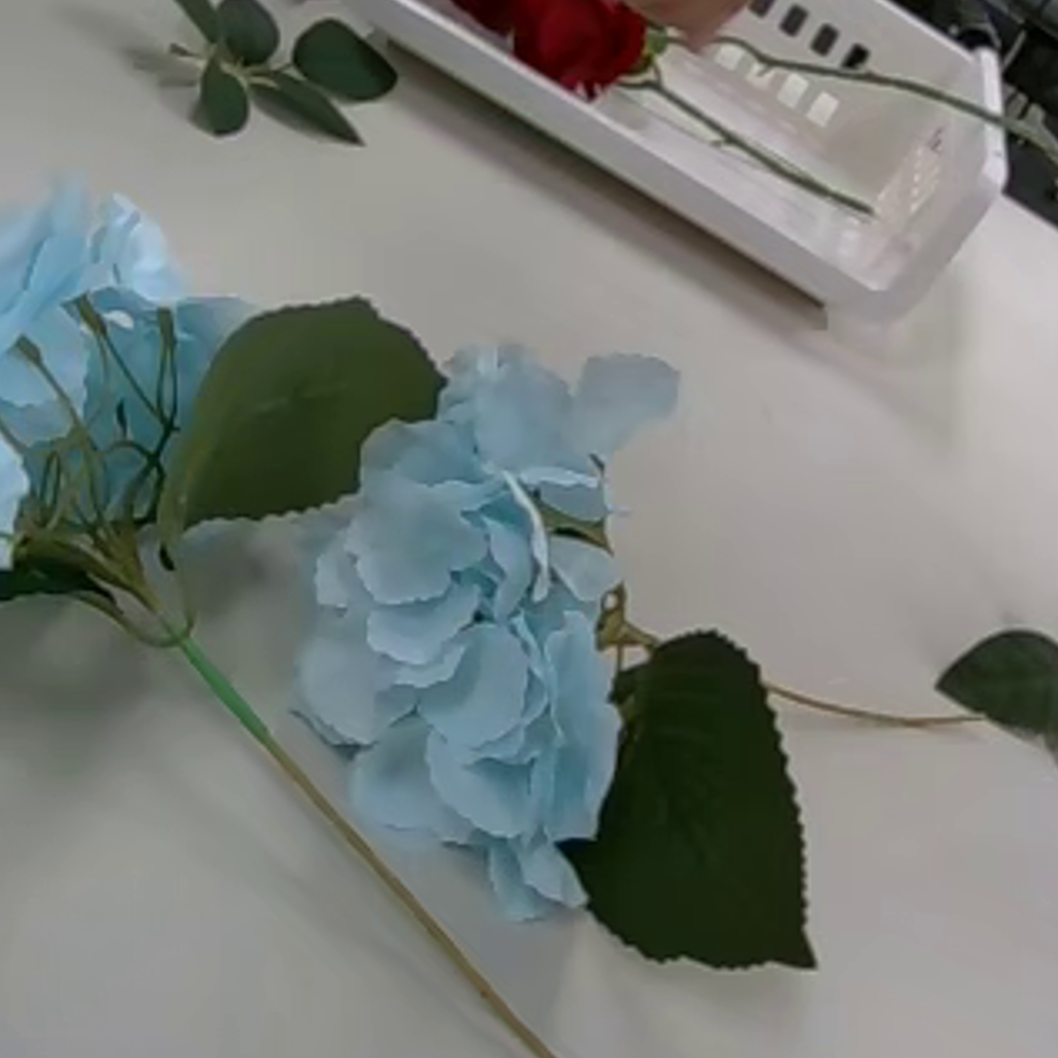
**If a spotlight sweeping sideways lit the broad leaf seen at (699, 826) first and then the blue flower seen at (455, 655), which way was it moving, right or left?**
left

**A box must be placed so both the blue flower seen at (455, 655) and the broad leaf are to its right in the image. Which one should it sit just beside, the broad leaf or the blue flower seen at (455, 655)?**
the blue flower

